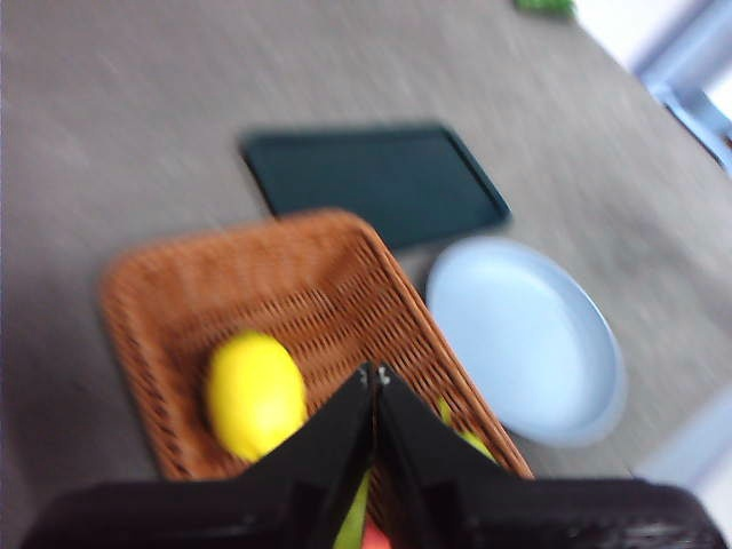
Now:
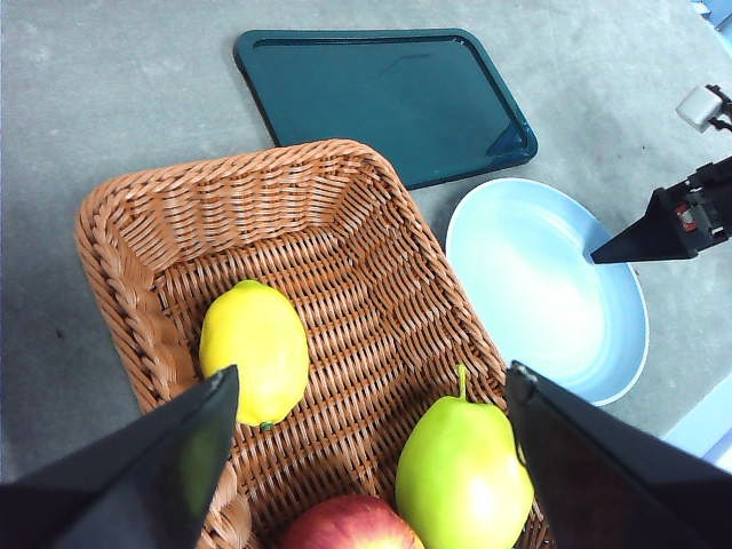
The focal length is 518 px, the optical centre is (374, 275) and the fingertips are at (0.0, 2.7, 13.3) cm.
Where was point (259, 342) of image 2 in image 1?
[259, 385]
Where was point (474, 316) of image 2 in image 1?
[454, 359]
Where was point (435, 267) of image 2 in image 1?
[416, 315]
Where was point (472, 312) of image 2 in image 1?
[451, 354]
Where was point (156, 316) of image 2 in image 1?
[167, 367]
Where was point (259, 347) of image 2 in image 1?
[259, 389]
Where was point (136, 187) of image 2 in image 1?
[155, 261]
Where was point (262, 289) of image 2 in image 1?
[261, 341]
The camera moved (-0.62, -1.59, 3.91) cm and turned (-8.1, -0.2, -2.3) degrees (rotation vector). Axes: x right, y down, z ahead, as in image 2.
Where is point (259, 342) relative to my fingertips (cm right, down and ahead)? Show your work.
In image 1: (259, 385)
Lens distortion: small
Without the rotation = (259, 385) rotated by (8.1, 0.2, 2.3) degrees = (260, 306)
Shift in y = 306 − 342 = -36 px
Pixels from centre = 306 − 275 = 31 px
Depth = (focal length × move down − pixels from centre × move ahead) ÷ shift = (518 × (-1.59) − 31 × 3.91) ÷ (-36) = (-823.62 − 121.21) ÷ (-36) = -944.83 ÷ (-36) = 26.2 cm
Right of the camera = (x − centre x) × depth ÷ focal length = (259 − 374) × 26.2 ÷ 518 = -5.8 cm
Down from the camera = (y − centre y) × depth ÷ focal length = (342 − 275) × 26.2 ÷ 518 = 3.4 cm
From the fingertips = (right, down, depth) − fingertips = (-5.8, 3.4, 26.2) − (0.0, 2.7, 13.3) = (-5.8, 0.7, 12.9) cm
Between the fingers? no
